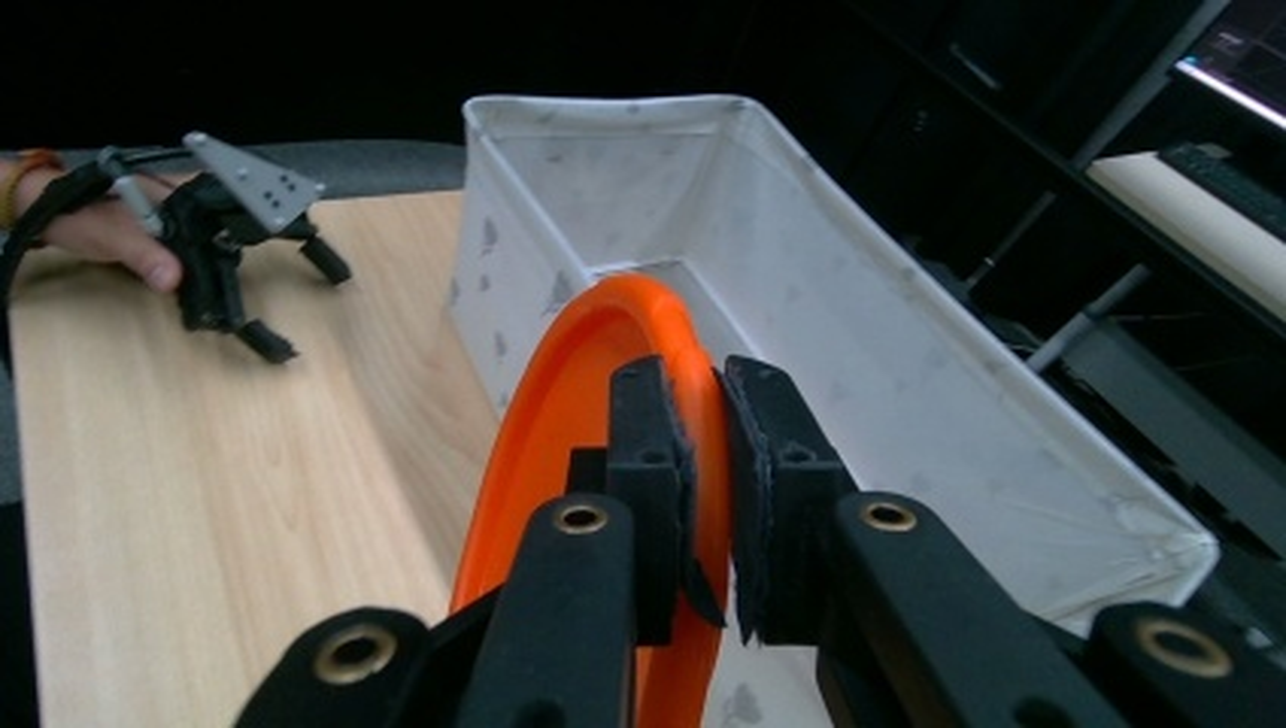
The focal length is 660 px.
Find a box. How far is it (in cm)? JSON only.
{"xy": [668, 189], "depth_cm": 62.1}
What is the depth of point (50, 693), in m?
0.33
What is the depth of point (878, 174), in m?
1.71
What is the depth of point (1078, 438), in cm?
42.8
